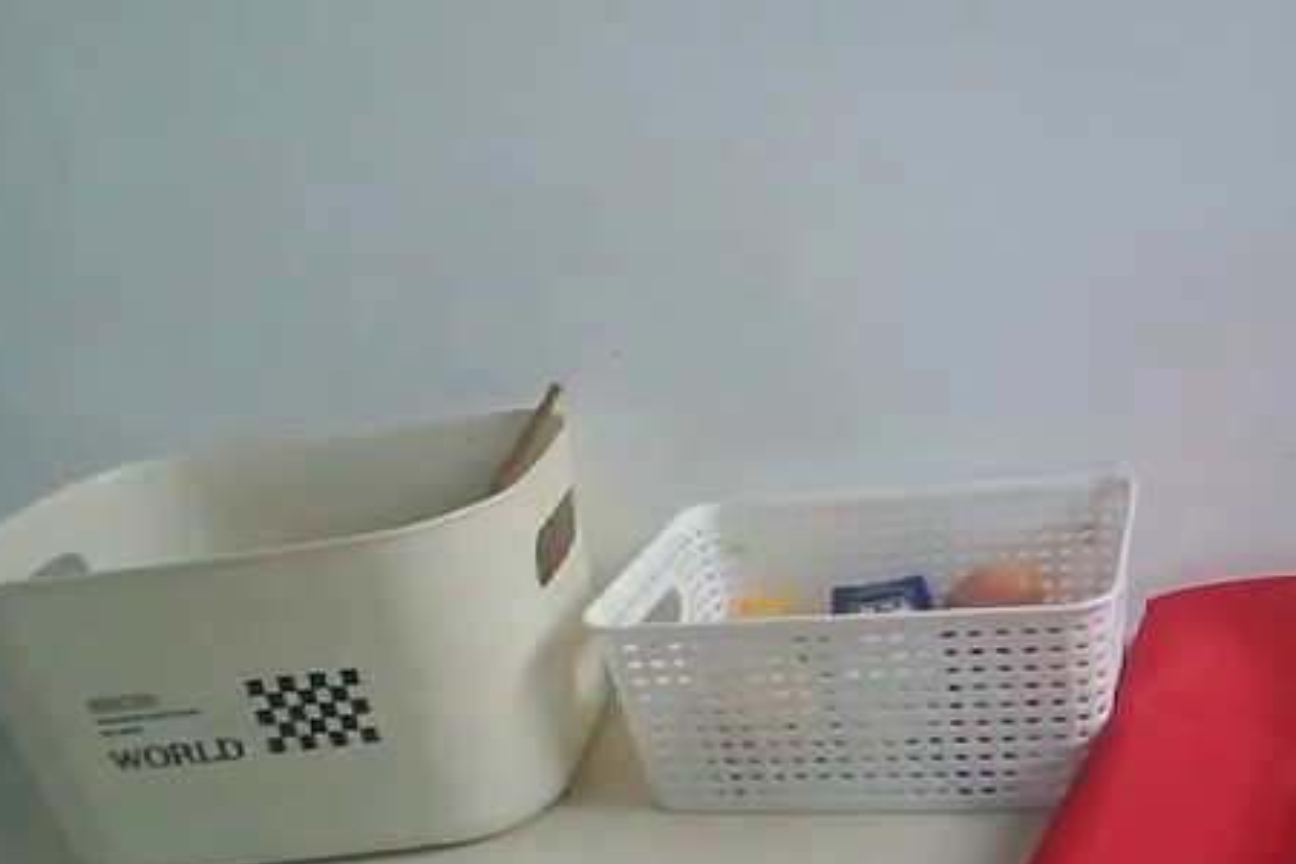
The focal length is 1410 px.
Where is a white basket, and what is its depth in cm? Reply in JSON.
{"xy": [946, 707], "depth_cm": 54.3}
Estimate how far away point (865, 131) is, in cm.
61.1
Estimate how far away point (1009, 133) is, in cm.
60.4
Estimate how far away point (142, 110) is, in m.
0.650
